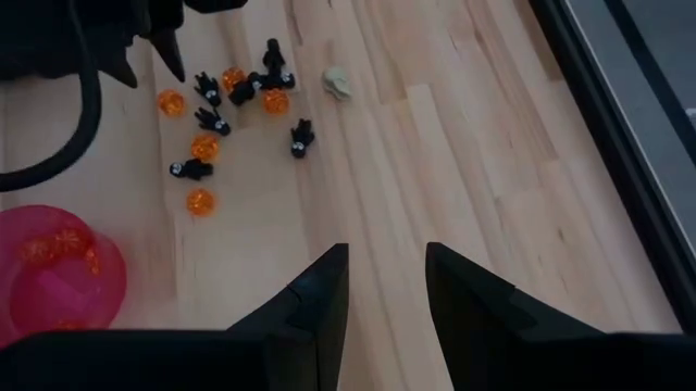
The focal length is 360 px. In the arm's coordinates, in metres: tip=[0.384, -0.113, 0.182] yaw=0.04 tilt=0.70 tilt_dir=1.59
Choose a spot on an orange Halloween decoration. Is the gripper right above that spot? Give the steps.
Orange Halloween decoration: at (199, 200)
Where the gripper would land: (361, 298)
Error right in the picture ≈ -0.138 m
Error up in the picture ≈ 0.081 m
Picture right, in the arm's axes = (cos(yaw), sin(yaw)) = (cos(0.04), sin(0.04)) = (0.999, 0.040)
Picture up, in the arm's axes = (-sin(yaw), cos(yaw)) = (-0.040, 0.999)
Move = error right × picture right + error up × picture up = -0.138 × (0.999, 0.040) + 0.081 × (-0.040, 0.999) = (-0.141, 0.075) m
Target = tip + move = (0.384, -0.113) + (-0.141, 0.075) = (0.243, -0.038) m
Distance to move = √((-0.141)² + 0.075²) = 0.160 m
Lined up (within 0.02 m)? 0.160 ≥ 0.02, so no
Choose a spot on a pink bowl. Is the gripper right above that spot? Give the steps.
Pink bowl: at (61, 261)
Where the gripper would land: (361, 298)
Error right in the picture ≈ -0.245 m
Error up in the picture ≈ 0.028 m
Picture right, in the arm's axes = (cos(yaw), sin(yaw)) = (cos(0.04), sin(0.04)) = (0.999, 0.040)
Picture up, in the arm's axes = (-sin(yaw), cos(yaw)) = (-0.040, 0.999)
Move = error right × picture right + error up × picture up = -0.245 × (0.999, 0.040) + 0.028 × (-0.040, 0.999) = (-0.246, 0.018) m
Target = tip + move = (0.384, -0.113) + (-0.246, 0.018) = (0.138, -0.095) m
Distance to move = √((-0.246)² + 0.018²) = 0.247 m
Lined up (within 0.02 m)? 0.247 ≥ 0.02, so no
